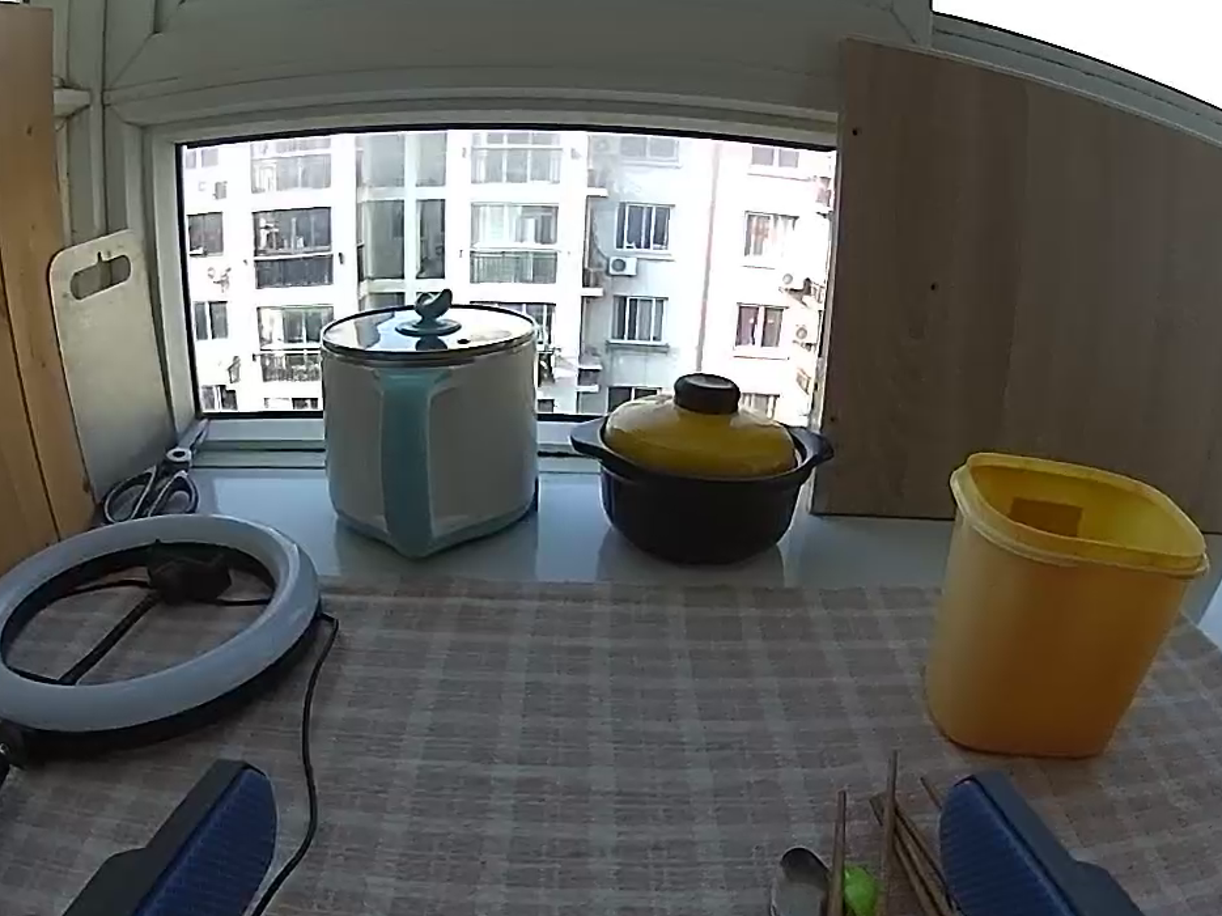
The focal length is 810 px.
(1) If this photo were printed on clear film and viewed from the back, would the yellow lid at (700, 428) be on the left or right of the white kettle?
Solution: left
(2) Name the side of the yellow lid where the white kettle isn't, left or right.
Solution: right
